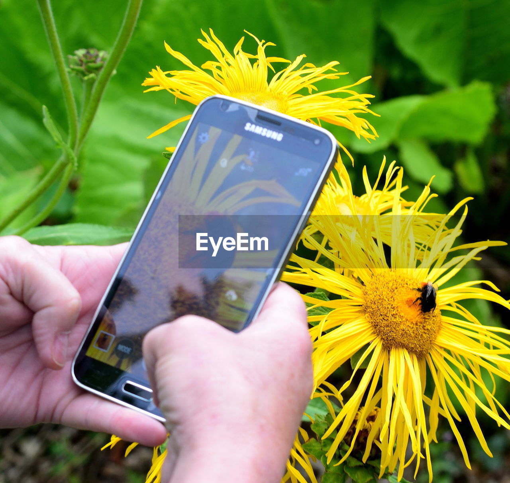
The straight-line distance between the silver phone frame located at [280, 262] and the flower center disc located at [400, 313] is 2.4 inches.
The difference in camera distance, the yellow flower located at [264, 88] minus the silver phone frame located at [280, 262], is 2.1 inches.
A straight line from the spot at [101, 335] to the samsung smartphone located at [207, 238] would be 2.7 inches long.
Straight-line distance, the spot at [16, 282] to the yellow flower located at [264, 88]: 6.2 inches.
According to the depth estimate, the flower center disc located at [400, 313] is 13.8 inches from the camera.
